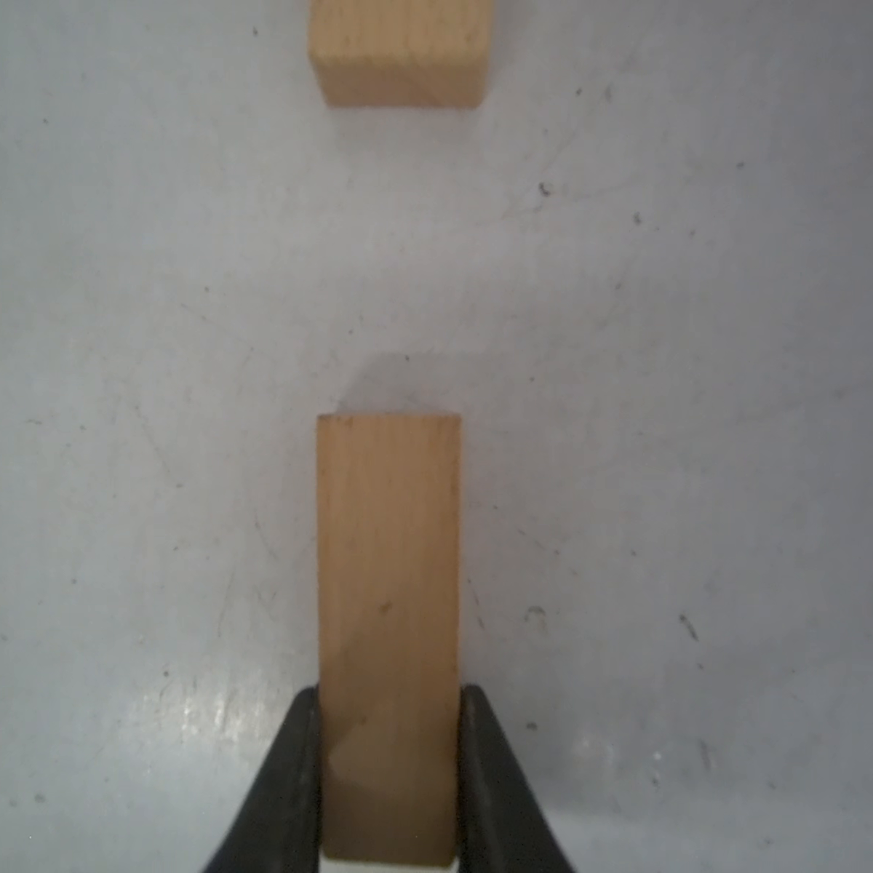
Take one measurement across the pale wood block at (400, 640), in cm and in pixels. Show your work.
Real size ~ 2.3 cm
Edges: (319, 640), (457, 640)
Size in the image = 457 - 319 = 138 px
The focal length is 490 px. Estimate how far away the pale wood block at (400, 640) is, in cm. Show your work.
Distance from the camera = focal length * real size / size in the image = 490 * 2.3 / 138 = 8.2 cm
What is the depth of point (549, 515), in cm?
9.3
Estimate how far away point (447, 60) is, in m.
0.075
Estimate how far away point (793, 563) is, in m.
0.089
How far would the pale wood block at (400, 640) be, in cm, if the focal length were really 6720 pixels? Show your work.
Distance from the camera = focal length * real size / size in the image = 6720 * 2.3 / 138 = 112.0 cm
